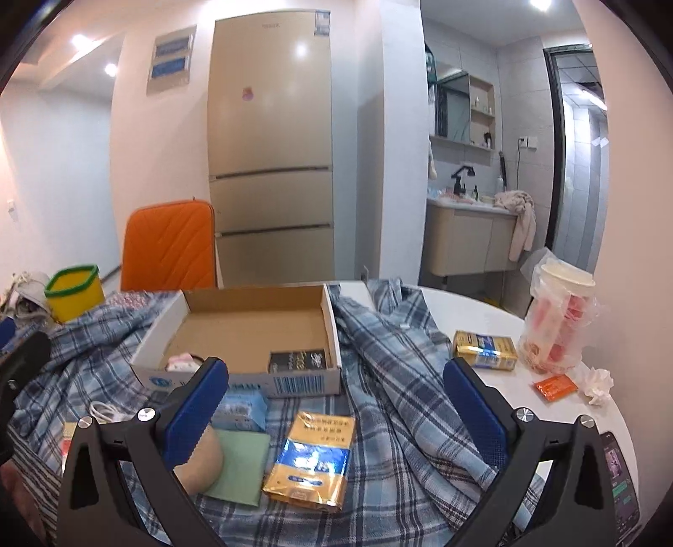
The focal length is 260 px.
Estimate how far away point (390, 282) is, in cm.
47.2
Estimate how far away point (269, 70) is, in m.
0.761
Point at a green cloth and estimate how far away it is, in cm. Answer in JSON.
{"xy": [239, 467], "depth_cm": 16.0}
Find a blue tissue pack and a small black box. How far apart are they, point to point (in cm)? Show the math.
Blue tissue pack: pixel (242, 410), depth ≈ 20.0 cm
Small black box: pixel (296, 359), depth ≈ 27.3 cm
Offset in the image plane ≈ 5.1 cm
Depth offset = 27.3 − 20.0 = 7.3 cm
Total distance = √(offset in the image plane² + depth offset²) = √(5.1² + 7.3²) = 8.9 cm
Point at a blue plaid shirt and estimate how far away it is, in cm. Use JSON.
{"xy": [399, 399], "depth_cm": 21.5}
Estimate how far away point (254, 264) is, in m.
1.097
